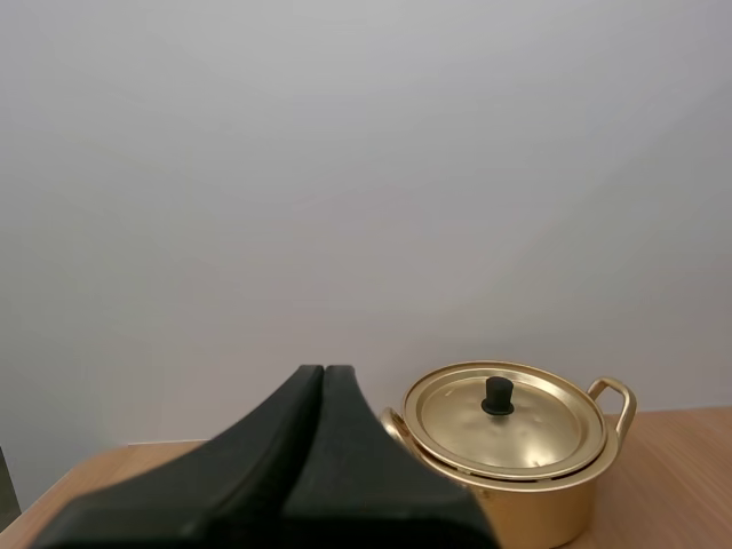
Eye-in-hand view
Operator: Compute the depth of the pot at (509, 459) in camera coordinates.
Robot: 32.5 centimeters.
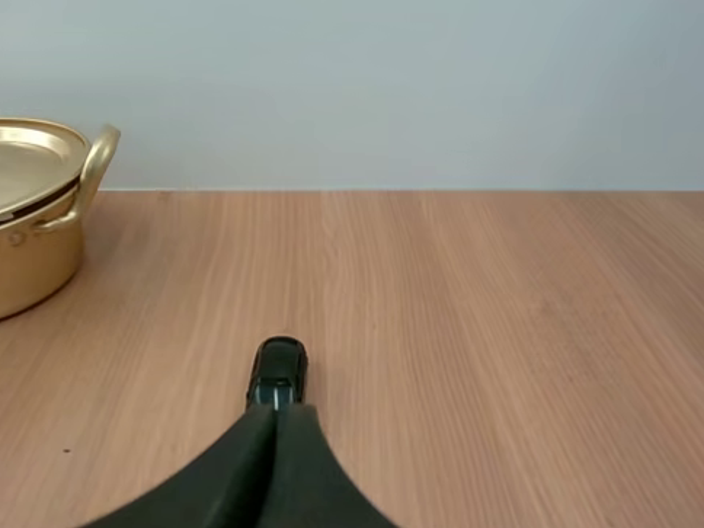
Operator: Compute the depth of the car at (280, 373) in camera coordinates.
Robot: 26.2 centimeters.
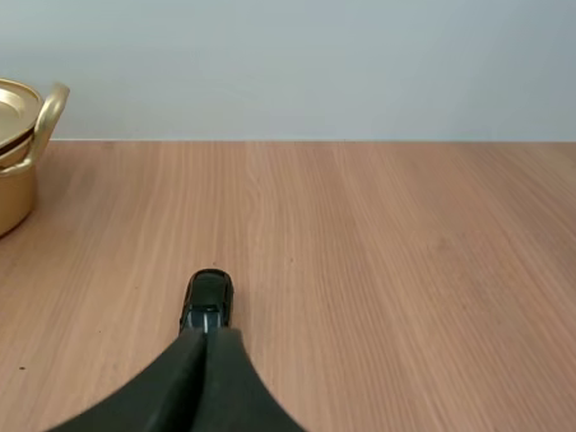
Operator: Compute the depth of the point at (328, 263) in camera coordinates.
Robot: 34.2 centimeters.
